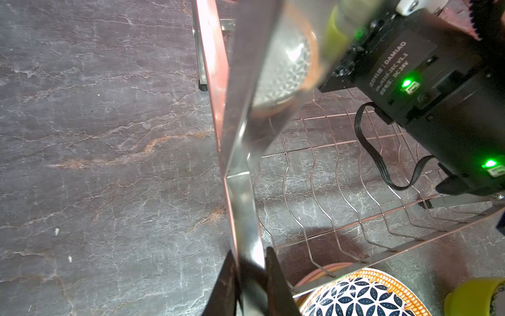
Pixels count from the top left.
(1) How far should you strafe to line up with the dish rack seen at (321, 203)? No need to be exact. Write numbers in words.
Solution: right ten centimetres
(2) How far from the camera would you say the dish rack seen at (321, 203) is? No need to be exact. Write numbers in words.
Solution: twenty-five centimetres
